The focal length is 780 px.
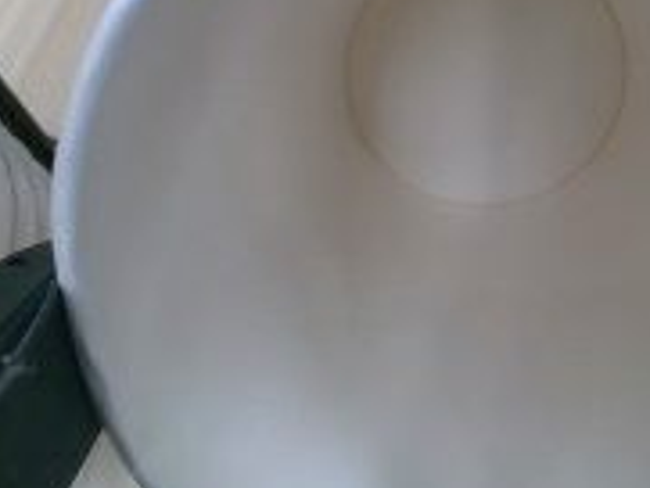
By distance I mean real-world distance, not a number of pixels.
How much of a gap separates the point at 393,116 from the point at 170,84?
59mm

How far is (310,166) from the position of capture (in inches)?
4.67

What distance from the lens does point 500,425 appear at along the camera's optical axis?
102 millimetres

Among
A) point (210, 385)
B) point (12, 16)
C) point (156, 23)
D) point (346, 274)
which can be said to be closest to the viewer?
point (156, 23)

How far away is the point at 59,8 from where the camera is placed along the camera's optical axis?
269 millimetres

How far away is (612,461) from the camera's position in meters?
0.09

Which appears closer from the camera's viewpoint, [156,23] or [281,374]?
[156,23]

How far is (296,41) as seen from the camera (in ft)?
0.33

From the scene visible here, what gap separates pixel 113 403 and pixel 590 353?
2.43 inches

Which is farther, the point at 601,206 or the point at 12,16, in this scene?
the point at 12,16

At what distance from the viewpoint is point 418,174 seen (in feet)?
0.46

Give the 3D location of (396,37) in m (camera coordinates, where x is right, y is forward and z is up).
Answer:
(0.012, 0.123, 0.033)

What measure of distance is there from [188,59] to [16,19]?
213 mm

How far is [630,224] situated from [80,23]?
21.2cm

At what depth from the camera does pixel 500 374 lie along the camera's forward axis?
10.9cm

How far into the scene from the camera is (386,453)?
100 millimetres

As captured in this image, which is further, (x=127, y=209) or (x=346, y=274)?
(x=346, y=274)

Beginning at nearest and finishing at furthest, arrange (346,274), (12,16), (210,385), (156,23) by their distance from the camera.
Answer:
(156,23) → (210,385) → (346,274) → (12,16)

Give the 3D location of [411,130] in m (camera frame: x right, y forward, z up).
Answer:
(0.015, 0.135, 0.020)

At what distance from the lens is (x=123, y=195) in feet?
0.27

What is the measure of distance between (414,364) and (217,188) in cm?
3.8

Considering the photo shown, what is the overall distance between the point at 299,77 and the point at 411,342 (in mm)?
41

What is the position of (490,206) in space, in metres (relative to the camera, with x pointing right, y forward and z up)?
(0.030, 0.141, 0.007)
